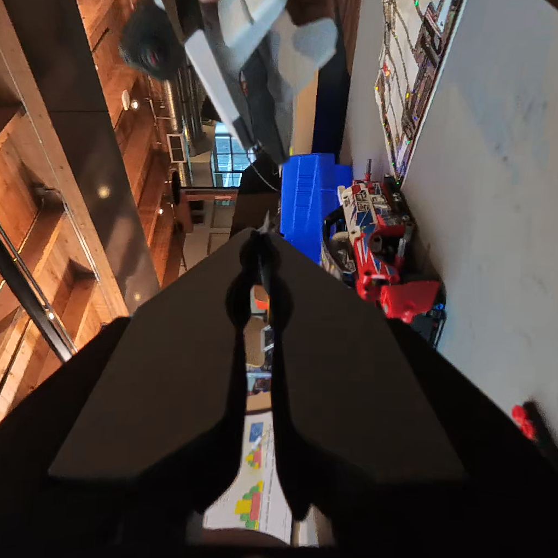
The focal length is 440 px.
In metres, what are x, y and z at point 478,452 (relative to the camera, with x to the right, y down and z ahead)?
(0.031, 0.027, 0.070)

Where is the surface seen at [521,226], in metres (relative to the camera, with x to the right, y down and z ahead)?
(0.113, -0.025, 0.211)

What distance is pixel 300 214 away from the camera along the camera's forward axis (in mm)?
811

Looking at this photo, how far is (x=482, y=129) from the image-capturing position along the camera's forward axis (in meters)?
0.249

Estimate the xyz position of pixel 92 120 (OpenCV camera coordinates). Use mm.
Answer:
(-1866, -1592, 4305)

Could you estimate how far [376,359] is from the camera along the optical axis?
8.6 cm

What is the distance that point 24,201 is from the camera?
4708 millimetres

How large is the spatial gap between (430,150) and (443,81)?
0.155ft

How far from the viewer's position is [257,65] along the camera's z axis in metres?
0.254

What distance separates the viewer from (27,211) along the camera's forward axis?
4.789 meters

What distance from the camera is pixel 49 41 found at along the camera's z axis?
12.334 feet

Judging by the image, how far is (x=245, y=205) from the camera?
1.233 m

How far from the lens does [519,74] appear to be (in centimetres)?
21.3
